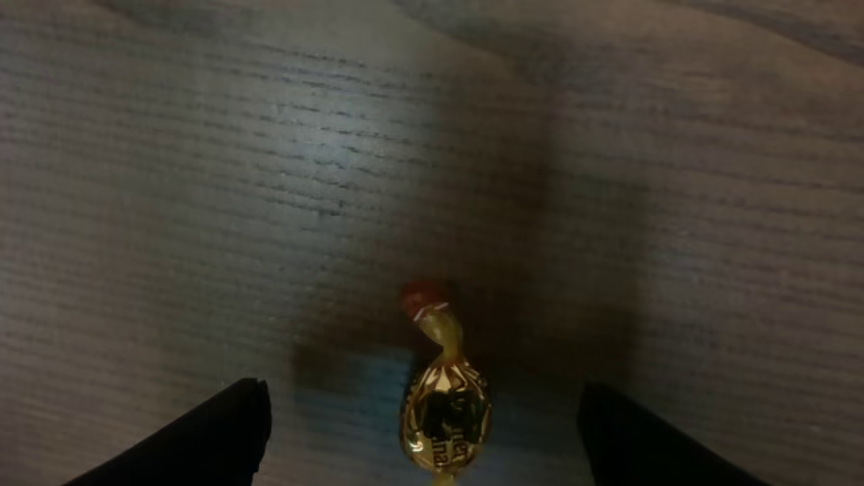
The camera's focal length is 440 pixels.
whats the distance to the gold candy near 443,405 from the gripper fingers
0.006 m

